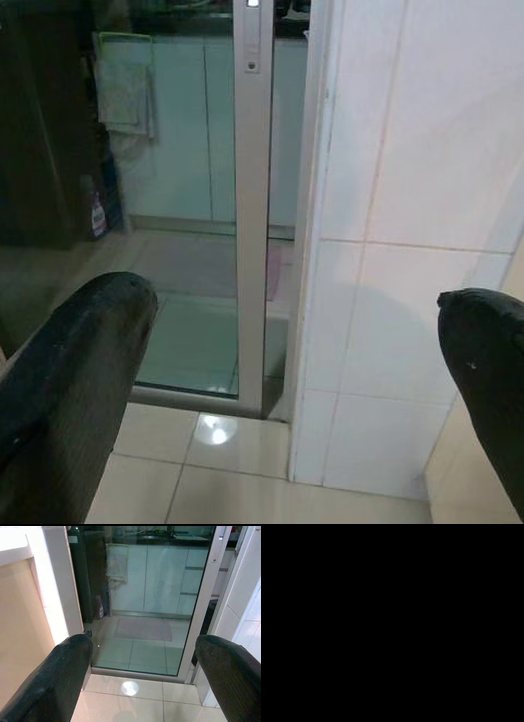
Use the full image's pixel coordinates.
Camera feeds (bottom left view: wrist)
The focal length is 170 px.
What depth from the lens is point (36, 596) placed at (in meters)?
0.60

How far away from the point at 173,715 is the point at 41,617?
744 mm

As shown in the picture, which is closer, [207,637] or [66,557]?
[207,637]

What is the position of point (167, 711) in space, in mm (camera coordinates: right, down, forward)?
(175, 433, 824)

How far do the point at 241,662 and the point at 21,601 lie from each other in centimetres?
62.7

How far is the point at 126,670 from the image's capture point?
99.7 cm

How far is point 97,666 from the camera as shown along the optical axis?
102.7 cm

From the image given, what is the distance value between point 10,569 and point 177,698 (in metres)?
0.89

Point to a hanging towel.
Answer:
[116,562]

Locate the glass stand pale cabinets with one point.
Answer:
(162, 579)

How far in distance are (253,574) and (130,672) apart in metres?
0.75

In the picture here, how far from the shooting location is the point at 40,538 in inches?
20.02

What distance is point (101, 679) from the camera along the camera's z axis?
961 millimetres

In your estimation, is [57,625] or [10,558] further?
[57,625]

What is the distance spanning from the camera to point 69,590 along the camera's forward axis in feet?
2.24

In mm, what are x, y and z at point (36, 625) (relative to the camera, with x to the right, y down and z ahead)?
(-358, 4, 618)

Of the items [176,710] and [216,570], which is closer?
[216,570]

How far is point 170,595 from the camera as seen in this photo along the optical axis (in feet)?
2.57

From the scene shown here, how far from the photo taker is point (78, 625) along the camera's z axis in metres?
0.80
